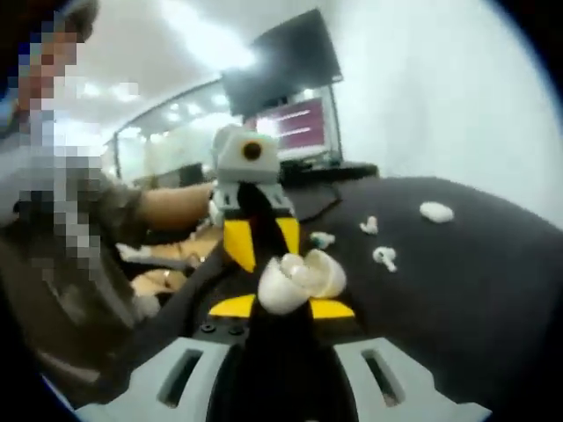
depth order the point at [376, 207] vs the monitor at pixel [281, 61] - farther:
The monitor at pixel [281, 61]
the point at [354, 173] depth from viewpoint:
124.9 centimetres
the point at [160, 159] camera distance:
278.3 centimetres
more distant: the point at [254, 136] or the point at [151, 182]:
The point at [151, 182]
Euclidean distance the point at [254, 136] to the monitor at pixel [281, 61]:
67.7 centimetres
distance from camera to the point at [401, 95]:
67.2 centimetres
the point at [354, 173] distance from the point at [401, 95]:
66.8 centimetres
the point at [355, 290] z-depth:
13.2 centimetres
